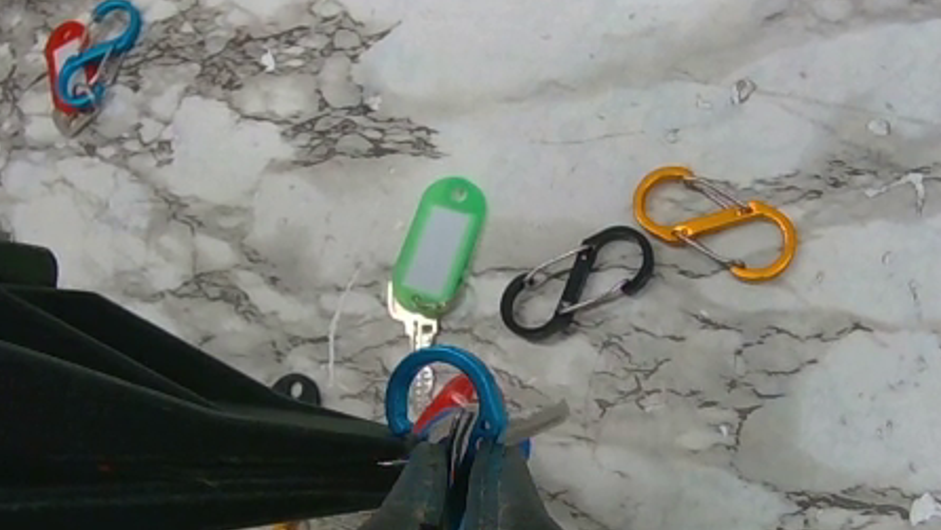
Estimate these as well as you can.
distance from camera to the green key tag located at (433, 256)?
(A) 156 mm
(B) 88 mm
(C) 492 mm
(D) 277 mm
D
The green key tag located at (433, 256) width?
23 mm
distance from the orange S-clip located at (735, 214) to the green key tag located at (433, 256)?
(A) 98 mm
(B) 207 mm
A
In the real world, how wide is the orange S-clip located at (735, 214)?
20 mm
longest dimension the green key tag located at (433, 256)
(A) 102 mm
(B) 48 mm
B
Measure the orange S-clip located at (735, 214) for me, longest side.
(A) 50 mm
(B) 175 mm
(C) 116 mm
(D) 76 mm
A
